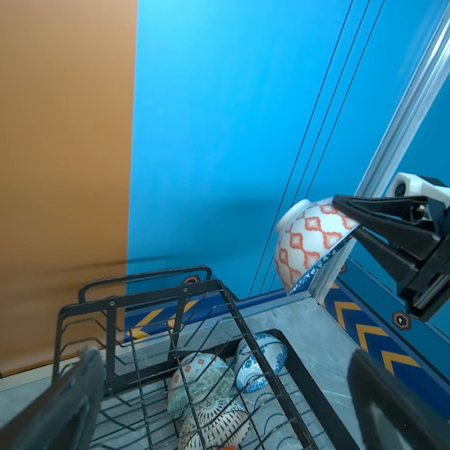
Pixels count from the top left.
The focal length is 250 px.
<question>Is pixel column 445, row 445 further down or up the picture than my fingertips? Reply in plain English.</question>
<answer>In the picture, pixel column 445, row 445 appears further down.</answer>
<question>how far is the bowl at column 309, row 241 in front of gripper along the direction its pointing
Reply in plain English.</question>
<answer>Along the tool axis, the bowl at column 309, row 241 sits beyond the tool tip by 12.8 cm.</answer>
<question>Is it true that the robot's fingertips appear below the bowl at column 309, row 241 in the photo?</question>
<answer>Yes.</answer>
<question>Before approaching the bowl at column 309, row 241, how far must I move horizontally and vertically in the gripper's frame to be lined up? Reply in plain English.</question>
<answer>The sideways and vertical offset from the gripper's axis to the bowl at column 309, row 241 is 7.4 cm right and 2.7 cm down.</answer>
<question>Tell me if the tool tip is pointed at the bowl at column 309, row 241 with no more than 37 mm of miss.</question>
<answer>No.</answer>
